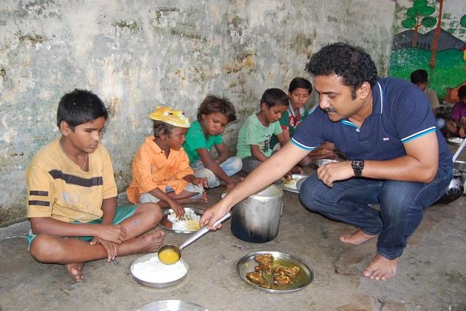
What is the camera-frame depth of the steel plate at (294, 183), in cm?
386.7
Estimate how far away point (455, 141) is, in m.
6.312
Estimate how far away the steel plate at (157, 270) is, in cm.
216.8
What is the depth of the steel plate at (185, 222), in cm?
296.7
